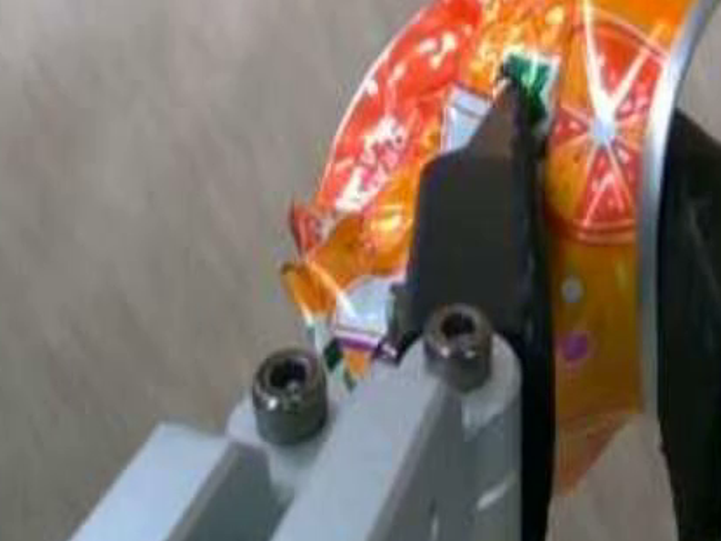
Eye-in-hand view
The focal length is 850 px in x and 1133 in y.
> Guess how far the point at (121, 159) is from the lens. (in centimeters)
around 35cm
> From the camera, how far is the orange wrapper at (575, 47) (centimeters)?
around 11cm
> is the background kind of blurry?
yes, it's blurry
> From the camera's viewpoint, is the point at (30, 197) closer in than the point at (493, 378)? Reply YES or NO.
NO
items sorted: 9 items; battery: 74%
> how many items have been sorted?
9 items have been sorted.
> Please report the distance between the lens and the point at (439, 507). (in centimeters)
around 8cm
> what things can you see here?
a gripper, two bolts, a colorful wrapper
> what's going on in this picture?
a gripper with black fingers is holding a shiny, crumpled orange and red wrapper above a blurry greyish-brown surface.
